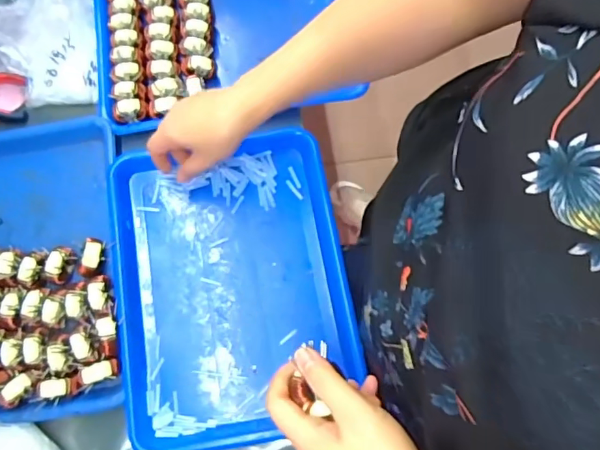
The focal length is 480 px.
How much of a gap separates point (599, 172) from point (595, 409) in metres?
0.08

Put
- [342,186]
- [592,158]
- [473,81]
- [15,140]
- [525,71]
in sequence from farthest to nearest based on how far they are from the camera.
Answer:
[342,186] → [15,140] → [473,81] → [525,71] → [592,158]

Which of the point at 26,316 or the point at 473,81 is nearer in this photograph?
the point at 473,81

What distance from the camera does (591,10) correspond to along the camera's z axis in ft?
0.62

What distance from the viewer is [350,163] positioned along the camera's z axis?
133.4 centimetres

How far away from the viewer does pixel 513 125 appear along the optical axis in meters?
0.21

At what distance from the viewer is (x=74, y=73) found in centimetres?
56.2

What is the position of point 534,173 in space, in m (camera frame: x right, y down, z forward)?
(0.093, -0.021, 0.198)

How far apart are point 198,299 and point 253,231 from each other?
0.10 m

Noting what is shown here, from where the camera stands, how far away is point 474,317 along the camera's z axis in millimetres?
224

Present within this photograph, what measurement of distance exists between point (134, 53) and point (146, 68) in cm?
2.3

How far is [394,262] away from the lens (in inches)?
14.63

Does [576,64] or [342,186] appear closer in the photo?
[576,64]

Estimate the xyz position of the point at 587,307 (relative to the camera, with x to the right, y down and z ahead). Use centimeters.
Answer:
(10.3, 2.9, 18.4)

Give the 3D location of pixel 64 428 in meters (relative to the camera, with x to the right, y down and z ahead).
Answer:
(-0.259, 0.223, 0.513)

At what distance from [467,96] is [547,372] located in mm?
283

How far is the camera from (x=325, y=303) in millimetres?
545

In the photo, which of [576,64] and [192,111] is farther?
[192,111]

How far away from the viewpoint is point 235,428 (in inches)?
19.63

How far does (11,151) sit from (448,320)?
541 mm

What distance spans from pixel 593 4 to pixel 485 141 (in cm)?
6.5

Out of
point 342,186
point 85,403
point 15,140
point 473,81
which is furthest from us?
point 342,186

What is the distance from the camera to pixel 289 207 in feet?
1.86
